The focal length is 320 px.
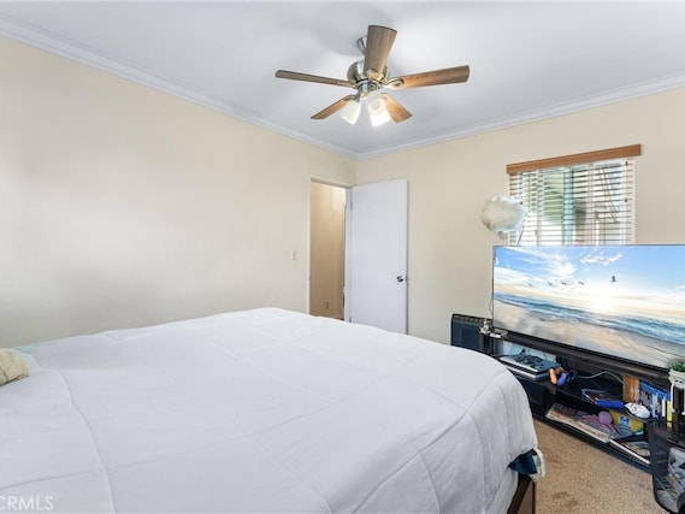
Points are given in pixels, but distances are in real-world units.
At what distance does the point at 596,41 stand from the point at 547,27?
0.39 meters

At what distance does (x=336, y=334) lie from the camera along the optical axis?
175 centimetres

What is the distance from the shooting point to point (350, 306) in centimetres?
433

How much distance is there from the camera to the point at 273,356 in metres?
1.38

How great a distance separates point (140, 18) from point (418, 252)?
3069 millimetres

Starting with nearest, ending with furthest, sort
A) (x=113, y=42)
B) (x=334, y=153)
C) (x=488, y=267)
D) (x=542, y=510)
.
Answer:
(x=542, y=510), (x=113, y=42), (x=488, y=267), (x=334, y=153)

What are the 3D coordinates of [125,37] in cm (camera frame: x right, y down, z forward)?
(-135, -136, 195)

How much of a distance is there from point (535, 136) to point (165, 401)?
3383 millimetres

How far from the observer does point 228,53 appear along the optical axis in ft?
6.87

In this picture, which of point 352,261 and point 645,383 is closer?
point 645,383

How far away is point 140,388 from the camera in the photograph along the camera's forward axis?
40.6 inches

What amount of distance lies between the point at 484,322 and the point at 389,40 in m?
2.37

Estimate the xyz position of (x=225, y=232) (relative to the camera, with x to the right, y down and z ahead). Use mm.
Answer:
(-1077, -221, 2908)

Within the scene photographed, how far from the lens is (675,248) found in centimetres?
193

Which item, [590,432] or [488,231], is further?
[488,231]

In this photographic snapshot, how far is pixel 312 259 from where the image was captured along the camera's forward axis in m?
4.93

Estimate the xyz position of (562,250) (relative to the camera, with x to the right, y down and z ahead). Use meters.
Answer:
(1.57, -0.04, 2.37)

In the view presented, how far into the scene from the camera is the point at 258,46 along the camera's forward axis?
201 cm

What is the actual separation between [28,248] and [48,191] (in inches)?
14.7

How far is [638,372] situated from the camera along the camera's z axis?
1969mm

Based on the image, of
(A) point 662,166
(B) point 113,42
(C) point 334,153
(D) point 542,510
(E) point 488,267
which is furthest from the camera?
(C) point 334,153

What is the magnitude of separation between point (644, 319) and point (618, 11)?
1.72 meters

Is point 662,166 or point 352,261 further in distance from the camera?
point 352,261
